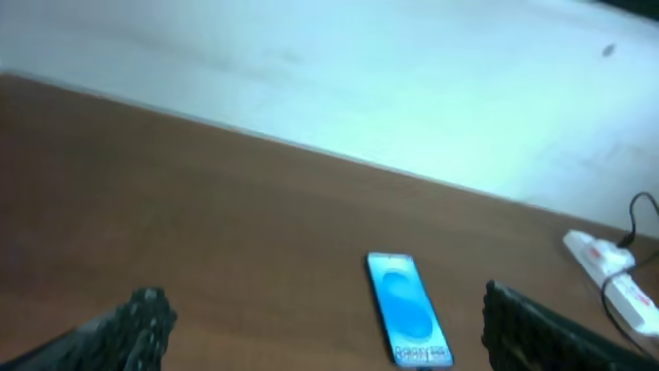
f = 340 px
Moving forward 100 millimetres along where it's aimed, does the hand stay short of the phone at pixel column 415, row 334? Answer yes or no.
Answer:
yes
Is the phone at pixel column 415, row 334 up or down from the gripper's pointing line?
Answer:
down
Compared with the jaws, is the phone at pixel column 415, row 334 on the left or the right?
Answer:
right
